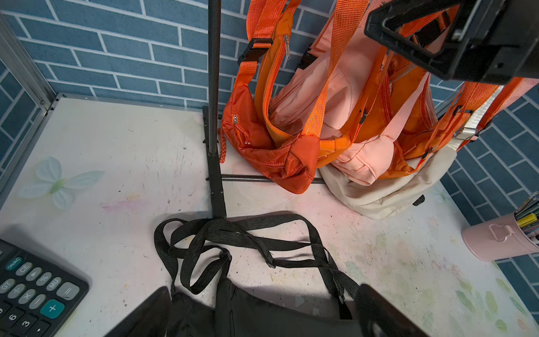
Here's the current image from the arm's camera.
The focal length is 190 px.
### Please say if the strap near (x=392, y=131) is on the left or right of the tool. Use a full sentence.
The side of the gripper that the strap near (x=392, y=131) is on is the right.

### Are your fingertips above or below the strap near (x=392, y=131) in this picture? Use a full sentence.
The fingertips appear below the strap near (x=392, y=131) in the picture.

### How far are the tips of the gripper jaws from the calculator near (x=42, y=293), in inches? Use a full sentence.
Measured from the fingertips, the calculator near (x=42, y=293) is 13.7 inches away.

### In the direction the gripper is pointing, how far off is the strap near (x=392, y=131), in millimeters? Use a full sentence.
The forward distance from the fingertips along the tool axis to the strap near (x=392, y=131) is 255 millimeters.

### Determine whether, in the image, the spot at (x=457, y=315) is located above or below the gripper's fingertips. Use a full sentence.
In the image, the spot at (x=457, y=315) is below the gripper's fingertips.

